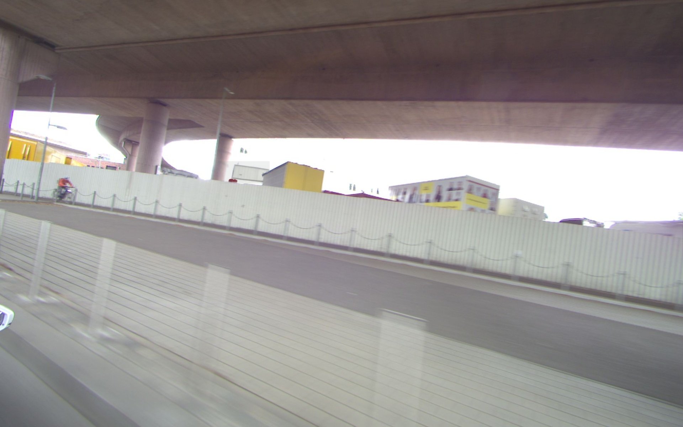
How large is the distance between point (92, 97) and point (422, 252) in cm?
3814

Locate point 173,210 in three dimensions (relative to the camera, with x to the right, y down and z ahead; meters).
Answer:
(-10.51, -0.75, 21.81)

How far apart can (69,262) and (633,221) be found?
25547mm

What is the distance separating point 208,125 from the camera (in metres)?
38.0

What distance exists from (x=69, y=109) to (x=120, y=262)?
49.4 metres

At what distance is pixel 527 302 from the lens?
29.5 feet

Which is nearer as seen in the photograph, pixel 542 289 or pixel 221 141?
pixel 542 289

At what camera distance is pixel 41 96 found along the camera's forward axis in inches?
1587

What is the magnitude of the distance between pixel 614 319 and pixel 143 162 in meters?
35.1

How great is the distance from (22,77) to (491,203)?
96.2 feet

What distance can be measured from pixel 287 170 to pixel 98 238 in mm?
12896

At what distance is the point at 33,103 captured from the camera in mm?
44023

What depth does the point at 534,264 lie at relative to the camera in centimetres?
1538

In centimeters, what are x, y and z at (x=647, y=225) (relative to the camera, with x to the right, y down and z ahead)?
(1700, 13, 1959)

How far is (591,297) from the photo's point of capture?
435 inches

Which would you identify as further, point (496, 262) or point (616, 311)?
point (496, 262)

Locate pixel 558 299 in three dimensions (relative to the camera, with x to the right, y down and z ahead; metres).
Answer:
(6.18, 2.12, 10.08)

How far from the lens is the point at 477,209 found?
18199mm

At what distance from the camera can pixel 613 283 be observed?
14427 mm

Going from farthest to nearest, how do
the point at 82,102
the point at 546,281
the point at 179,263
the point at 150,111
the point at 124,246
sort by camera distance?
the point at 82,102
the point at 150,111
the point at 546,281
the point at 124,246
the point at 179,263

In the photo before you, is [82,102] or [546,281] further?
[82,102]

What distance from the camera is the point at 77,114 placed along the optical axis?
46.0 m

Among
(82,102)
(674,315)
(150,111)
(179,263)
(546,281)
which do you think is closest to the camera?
(179,263)
